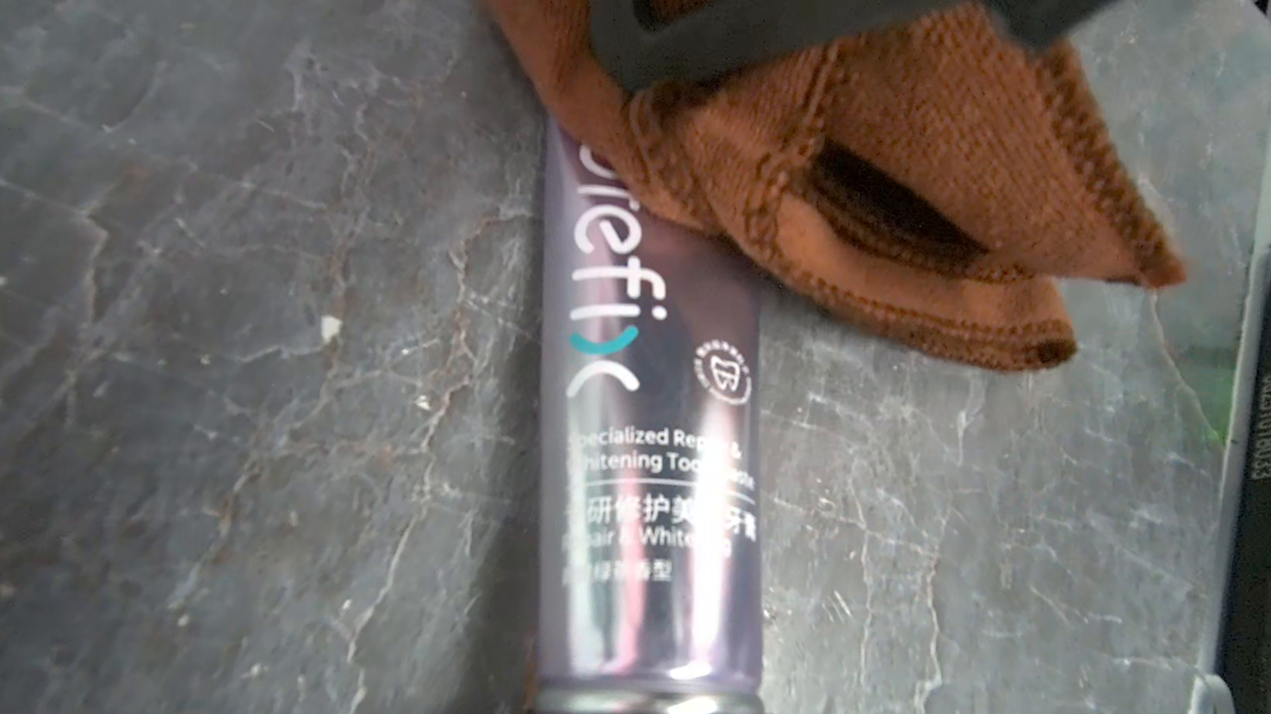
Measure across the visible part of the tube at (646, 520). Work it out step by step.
Physical span ≈ 3.6 cm
Edge pixels: (542, 518), (760, 524)
Span in pixels = √((760 − 542)² + (524 − 518)²) = 218 px
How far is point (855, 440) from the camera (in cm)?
14.0
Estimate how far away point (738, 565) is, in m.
0.092
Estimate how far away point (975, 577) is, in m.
0.142
